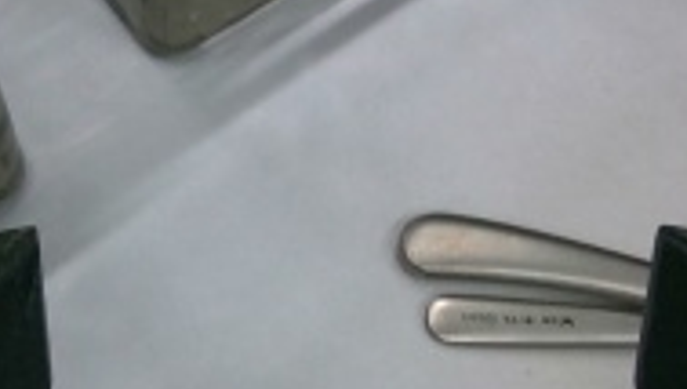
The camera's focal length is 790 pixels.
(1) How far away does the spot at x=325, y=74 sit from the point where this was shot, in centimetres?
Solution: approximately 23 centimetres
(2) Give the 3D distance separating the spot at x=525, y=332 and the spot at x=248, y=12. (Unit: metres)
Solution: approximately 0.12 metres
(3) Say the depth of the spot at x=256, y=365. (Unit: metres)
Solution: approximately 0.19 metres
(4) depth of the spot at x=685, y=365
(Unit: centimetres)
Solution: approximately 9 centimetres
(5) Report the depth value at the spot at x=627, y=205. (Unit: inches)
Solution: approximately 9 inches
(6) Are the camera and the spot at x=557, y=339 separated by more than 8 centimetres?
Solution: yes
